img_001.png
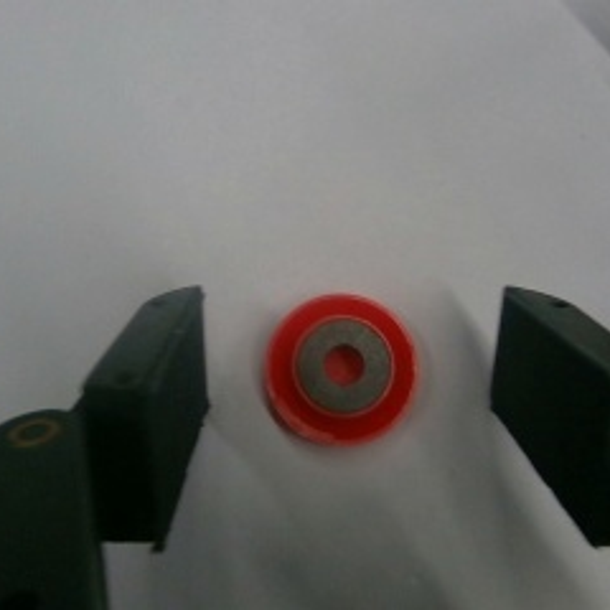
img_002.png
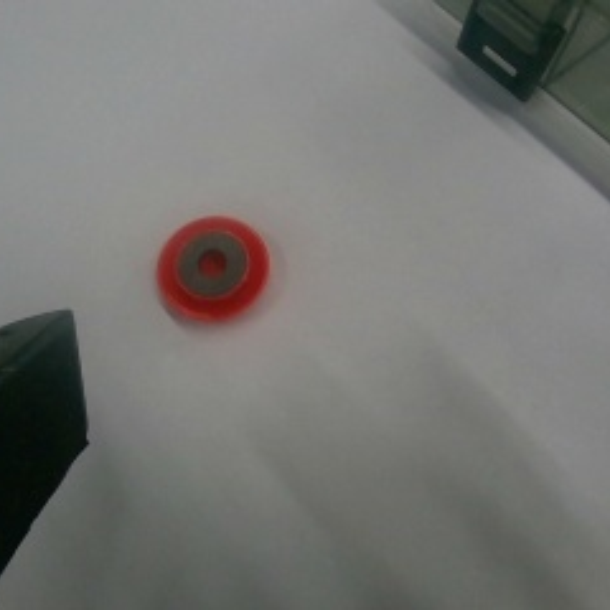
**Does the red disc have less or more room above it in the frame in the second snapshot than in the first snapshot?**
less

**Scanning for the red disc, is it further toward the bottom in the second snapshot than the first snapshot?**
no

